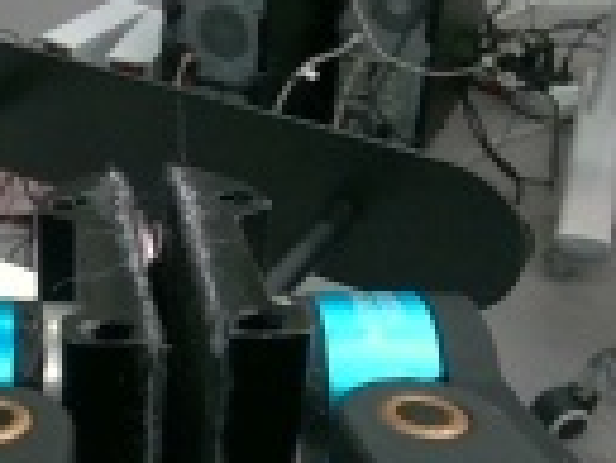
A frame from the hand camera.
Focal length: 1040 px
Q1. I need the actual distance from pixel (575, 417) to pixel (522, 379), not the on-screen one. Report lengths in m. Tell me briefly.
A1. ~0.13 m

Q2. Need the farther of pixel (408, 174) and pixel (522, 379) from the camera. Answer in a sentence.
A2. Pixel (522, 379) is more distant.

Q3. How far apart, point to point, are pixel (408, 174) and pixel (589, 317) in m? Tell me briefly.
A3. About 1.39 m apart.

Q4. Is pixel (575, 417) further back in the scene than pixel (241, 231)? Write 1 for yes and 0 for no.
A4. 1

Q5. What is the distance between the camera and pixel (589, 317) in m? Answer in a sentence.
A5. It's about 1.50 m away.

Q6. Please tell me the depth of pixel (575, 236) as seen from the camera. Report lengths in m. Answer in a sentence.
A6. It's roughly 1.55 m from the lens.

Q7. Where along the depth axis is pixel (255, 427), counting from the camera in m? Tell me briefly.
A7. Roughly 0.09 m from the viewpoint.

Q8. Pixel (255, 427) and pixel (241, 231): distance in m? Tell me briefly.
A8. Around 0.02 m.

